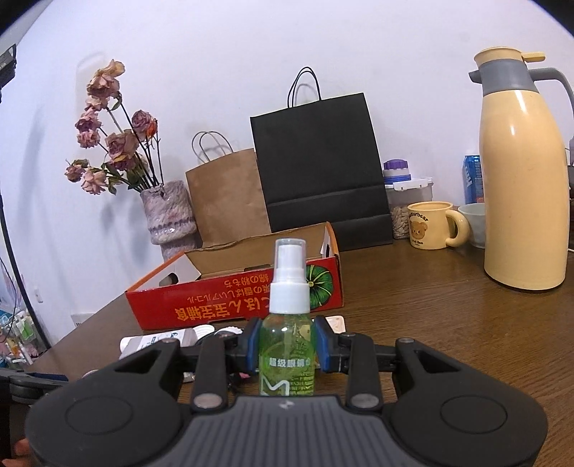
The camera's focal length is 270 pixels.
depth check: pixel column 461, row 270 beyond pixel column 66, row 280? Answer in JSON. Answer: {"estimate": false}
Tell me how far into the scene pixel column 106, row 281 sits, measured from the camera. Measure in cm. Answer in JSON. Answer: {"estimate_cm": 88.7}
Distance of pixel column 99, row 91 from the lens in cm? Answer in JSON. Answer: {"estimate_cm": 35.3}
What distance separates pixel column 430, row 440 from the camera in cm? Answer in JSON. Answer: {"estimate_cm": 3.9}
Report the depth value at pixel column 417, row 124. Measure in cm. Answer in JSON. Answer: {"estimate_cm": 54.7}
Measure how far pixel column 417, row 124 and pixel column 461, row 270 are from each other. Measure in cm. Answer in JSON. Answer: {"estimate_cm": 41.3}
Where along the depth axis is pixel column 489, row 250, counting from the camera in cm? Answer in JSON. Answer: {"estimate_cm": 29.4}
